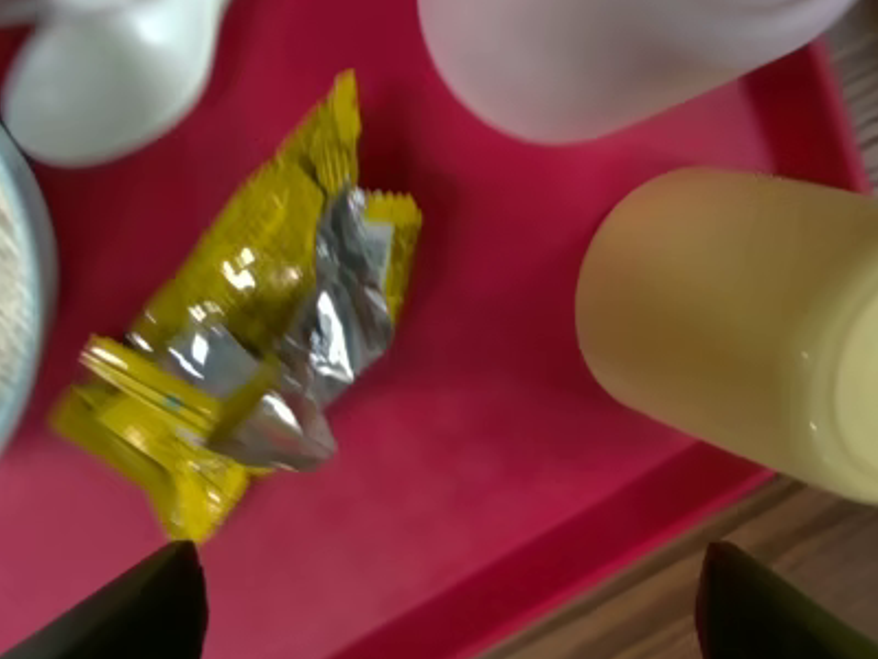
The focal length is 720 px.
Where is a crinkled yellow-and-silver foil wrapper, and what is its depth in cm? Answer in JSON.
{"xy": [240, 396], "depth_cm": 14.2}
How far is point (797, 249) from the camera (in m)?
0.14
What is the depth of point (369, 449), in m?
0.20
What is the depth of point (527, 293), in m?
0.20
